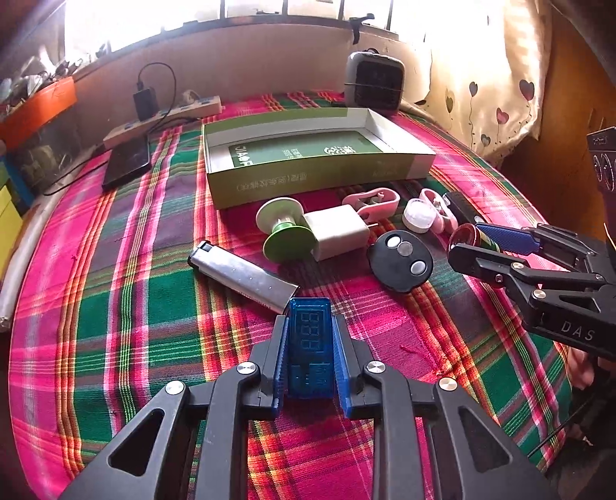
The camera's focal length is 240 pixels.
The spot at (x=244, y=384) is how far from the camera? Depth: 7.1 centimetres.
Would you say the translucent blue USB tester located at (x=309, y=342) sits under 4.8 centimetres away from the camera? nope
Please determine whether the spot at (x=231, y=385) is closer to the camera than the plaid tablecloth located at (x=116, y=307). yep
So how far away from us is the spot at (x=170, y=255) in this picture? Around 15.9 centimetres.
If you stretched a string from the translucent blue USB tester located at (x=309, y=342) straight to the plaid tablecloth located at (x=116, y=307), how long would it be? ~14.0 centimetres
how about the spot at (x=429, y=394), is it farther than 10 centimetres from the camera nope
